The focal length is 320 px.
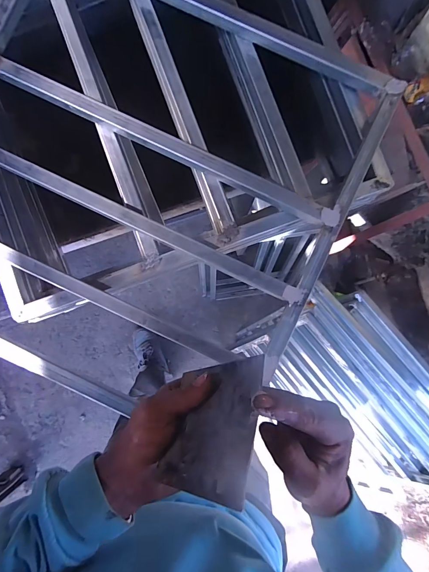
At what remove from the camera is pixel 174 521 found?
1.039ft

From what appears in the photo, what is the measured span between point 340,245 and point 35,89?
97.5cm

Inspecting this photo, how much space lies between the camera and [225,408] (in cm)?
26.9

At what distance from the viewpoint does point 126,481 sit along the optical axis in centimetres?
26.4

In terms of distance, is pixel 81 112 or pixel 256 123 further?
pixel 256 123

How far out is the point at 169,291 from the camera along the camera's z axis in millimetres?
1360

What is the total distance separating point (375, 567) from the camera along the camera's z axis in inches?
10.67

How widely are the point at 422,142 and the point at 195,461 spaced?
3.131ft

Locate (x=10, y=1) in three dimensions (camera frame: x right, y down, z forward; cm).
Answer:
(-27.6, -37.5, 43.6)

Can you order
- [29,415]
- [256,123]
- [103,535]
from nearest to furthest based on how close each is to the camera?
[103,535] < [256,123] < [29,415]

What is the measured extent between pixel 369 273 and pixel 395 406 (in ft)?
1.851

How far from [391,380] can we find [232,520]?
0.618m

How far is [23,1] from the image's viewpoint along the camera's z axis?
44.6 centimetres

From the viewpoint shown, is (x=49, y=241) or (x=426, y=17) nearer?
(x=49, y=241)

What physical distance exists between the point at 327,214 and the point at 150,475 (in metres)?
0.369

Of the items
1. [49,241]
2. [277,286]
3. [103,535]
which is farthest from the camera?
[49,241]

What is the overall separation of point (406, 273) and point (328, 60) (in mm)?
970

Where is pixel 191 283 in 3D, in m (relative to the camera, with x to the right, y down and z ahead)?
(-0.109, -0.003, 1.361)

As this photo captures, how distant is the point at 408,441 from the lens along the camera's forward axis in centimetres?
81.9

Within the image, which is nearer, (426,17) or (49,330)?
(426,17)

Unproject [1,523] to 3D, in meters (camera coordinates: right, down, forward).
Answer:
(-0.189, 0.210, 0.252)

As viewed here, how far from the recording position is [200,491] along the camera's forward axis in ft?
0.730

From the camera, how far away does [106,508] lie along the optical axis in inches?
10.11
